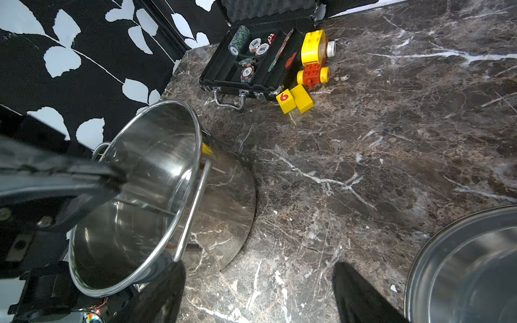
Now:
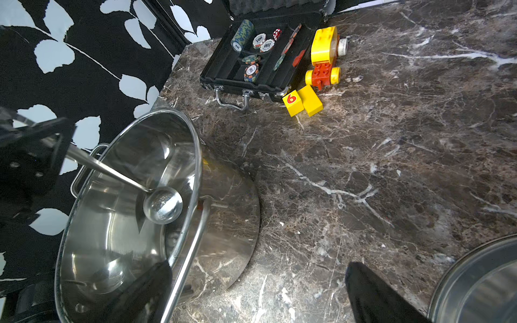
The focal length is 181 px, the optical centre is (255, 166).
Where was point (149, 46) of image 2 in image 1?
[150, 52]
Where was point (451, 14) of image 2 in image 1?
[428, 17]
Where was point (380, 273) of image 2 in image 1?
[365, 252]
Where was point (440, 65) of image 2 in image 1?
[419, 63]
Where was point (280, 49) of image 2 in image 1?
[274, 52]
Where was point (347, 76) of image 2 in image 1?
[336, 75]
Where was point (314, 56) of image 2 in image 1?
[304, 57]
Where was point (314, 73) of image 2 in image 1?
[305, 73]
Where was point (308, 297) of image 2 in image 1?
[300, 277]
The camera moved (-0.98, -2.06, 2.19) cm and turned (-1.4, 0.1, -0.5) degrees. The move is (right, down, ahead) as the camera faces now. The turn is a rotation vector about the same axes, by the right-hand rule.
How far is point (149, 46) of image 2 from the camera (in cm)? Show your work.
Match in image 1: (150, 52)
Lens distortion: small, but non-square pixels can throw off triangulation
Depth ≈ 65.2 cm
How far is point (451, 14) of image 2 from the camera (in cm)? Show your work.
Match in image 1: (428, 17)
Lens distortion: small, but non-square pixels can throw off triangulation
Depth ≈ 29.8 cm
